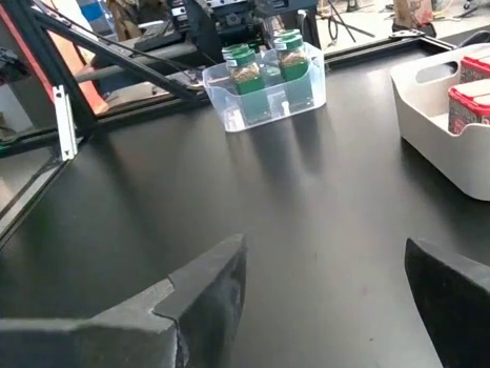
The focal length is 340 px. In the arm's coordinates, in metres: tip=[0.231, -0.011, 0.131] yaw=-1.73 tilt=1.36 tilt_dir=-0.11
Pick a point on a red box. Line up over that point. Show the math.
Red box: pixel (486, 103)
Spot straight below the gripper: below the picture
Gap right in the picture ≈ 0.143 m
Gap up in the picture ≈ 0.199 m
Picture right, in the arm's axes = (cos(yaw), sin(yaw)) = (cos(-1.73), sin(-1.73)) = (-0.159, -0.987)
Picture up, in the arm's axes = (-sin(yaw), cos(yaw)) = (0.987, -0.159)
Move = gap right × picture right + gap up × picture up = 0.143 × (-0.159, -0.987) + 0.199 × (0.987, -0.159) = (0.174, -0.173) m
Target = tip + move = (0.231, -0.011) + (0.174, -0.173) = (0.405, -0.184) m
Distance to move = √(0.174² + (-0.173)²) = 0.245 m
Lined up before moving (within 0.02 m)? 0.245 ≥ 0.02, so no
